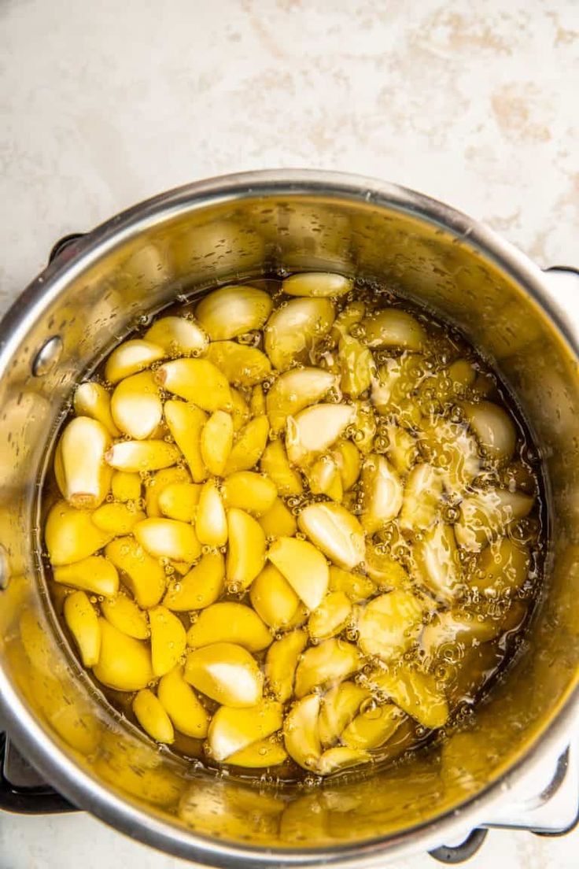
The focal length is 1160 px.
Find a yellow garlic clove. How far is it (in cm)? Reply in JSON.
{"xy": [83, 462], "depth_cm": 41.0}
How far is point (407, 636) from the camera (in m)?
0.413
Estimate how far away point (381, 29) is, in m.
0.453
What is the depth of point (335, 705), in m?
0.409
